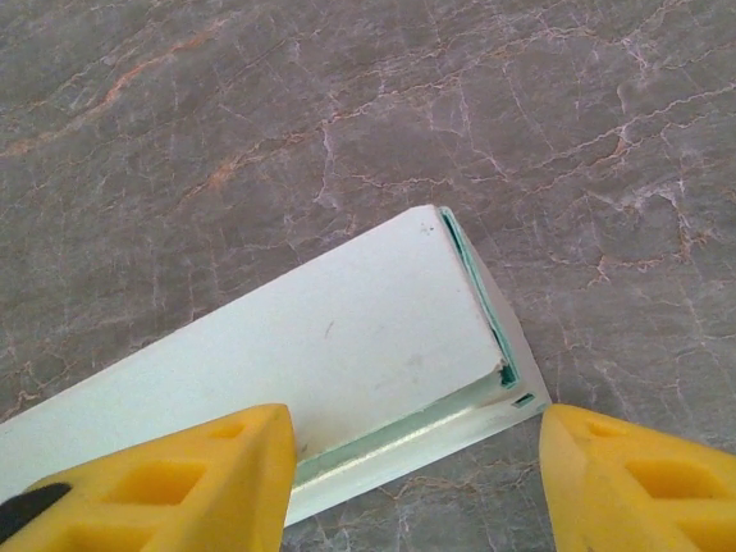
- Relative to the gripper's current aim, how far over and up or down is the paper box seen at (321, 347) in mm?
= 20 left / 7 up
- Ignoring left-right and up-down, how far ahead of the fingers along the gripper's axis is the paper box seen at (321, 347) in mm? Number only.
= 15
